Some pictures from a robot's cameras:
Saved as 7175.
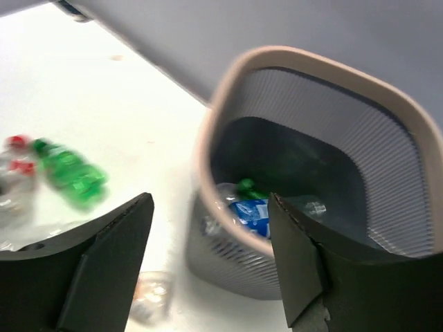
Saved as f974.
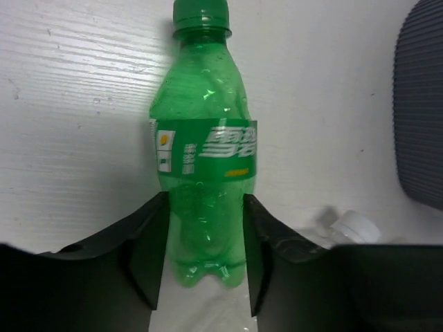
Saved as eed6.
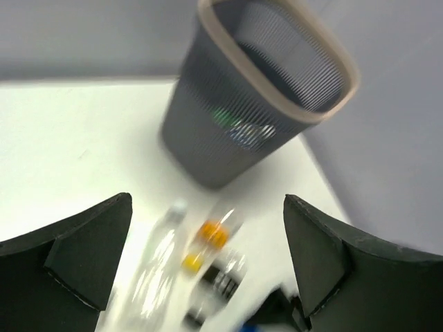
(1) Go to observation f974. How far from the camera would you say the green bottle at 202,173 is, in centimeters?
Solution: The green bottle at 202,173 sits 13.5 centimeters from the camera.
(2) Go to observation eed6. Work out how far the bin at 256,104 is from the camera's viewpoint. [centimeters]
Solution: The camera sees the bin at 256,104 at a depth of 36.3 centimeters.
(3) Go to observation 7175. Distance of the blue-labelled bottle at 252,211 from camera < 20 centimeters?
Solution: No
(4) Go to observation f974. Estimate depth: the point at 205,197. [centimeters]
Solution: The camera is separated from the point at 205,197 by 14.1 centimeters.
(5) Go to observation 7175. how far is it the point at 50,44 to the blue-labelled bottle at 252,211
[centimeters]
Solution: The point at 50,44 and the blue-labelled bottle at 252,211 are 63.4 centimeters apart.
